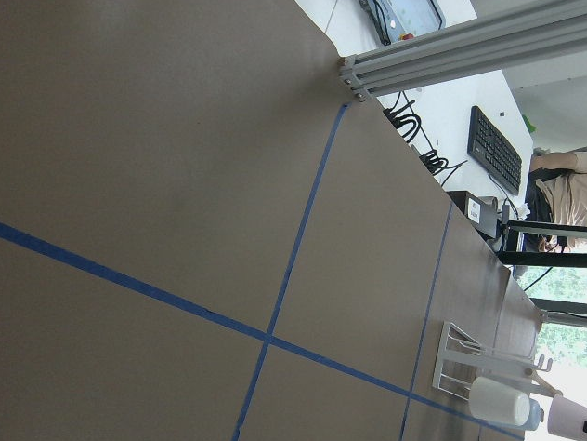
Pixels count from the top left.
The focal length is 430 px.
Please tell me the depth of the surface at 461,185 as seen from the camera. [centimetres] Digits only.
118.6
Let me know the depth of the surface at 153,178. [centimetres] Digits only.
40.9
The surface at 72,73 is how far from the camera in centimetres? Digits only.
35.5
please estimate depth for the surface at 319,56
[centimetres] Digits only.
58.7
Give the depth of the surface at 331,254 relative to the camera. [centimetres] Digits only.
60.6
